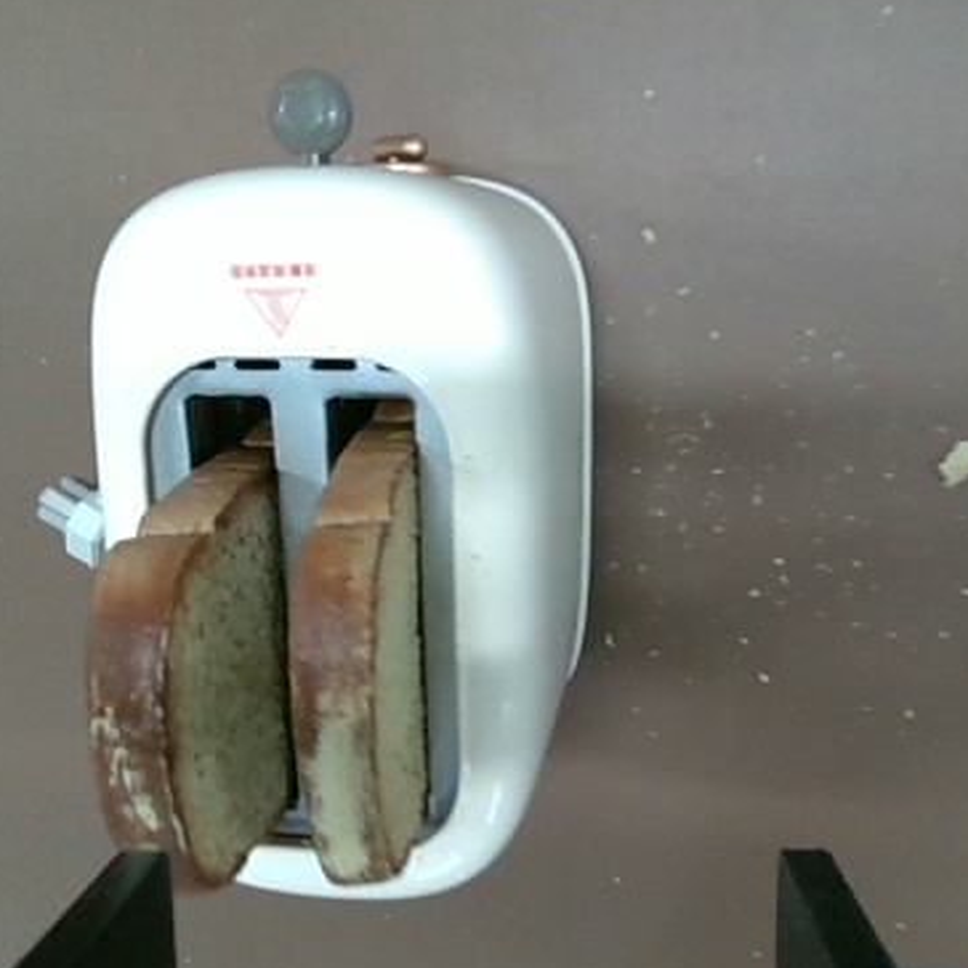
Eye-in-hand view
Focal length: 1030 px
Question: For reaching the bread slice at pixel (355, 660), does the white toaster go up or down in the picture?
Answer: Down.

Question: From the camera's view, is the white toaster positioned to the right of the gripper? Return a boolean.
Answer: False

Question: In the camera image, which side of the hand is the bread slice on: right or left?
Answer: Left.

